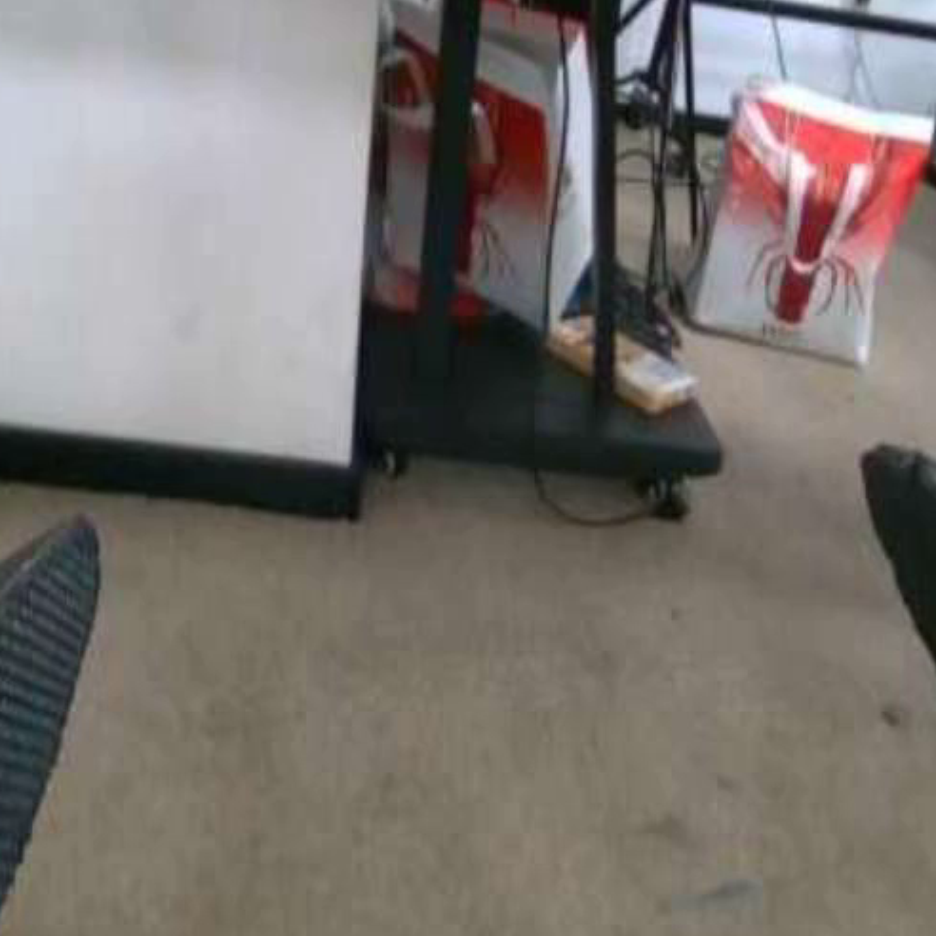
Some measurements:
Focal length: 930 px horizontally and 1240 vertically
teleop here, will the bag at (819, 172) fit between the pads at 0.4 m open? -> yes
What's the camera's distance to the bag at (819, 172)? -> approximately 1.44 m
